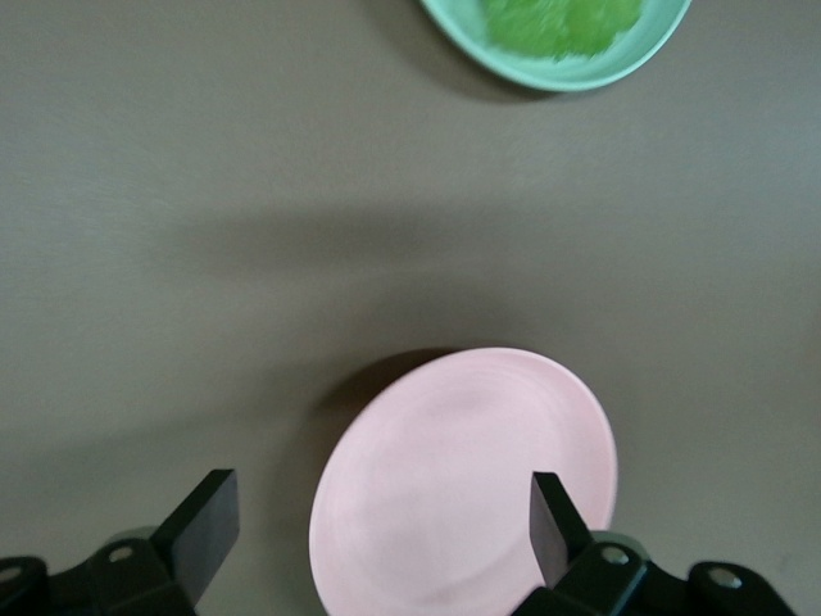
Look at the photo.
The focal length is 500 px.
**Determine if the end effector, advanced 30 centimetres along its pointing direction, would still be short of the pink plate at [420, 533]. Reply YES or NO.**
NO

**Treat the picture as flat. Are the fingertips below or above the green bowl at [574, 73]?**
below

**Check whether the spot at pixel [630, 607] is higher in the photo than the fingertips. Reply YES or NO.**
NO

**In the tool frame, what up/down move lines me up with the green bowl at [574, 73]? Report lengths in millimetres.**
190 millimetres up

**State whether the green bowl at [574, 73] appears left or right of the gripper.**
right

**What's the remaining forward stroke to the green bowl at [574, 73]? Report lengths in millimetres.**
around 140 millimetres

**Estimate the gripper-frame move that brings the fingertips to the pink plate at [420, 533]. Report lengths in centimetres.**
1.4 centimetres right, then 8.7 centimetres down, then 13.7 centimetres forward

